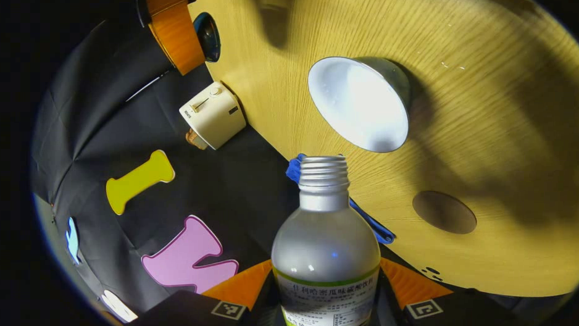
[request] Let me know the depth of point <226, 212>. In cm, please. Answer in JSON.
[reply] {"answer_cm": 50.4}
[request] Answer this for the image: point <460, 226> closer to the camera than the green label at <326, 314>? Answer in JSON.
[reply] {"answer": false}
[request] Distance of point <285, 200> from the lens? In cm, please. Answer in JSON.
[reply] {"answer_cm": 53.2}
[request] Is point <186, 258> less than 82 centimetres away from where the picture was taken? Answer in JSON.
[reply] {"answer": true}
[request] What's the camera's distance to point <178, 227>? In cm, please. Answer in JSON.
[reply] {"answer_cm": 46.4}
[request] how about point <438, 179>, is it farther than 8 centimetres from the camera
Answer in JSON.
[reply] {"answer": true}
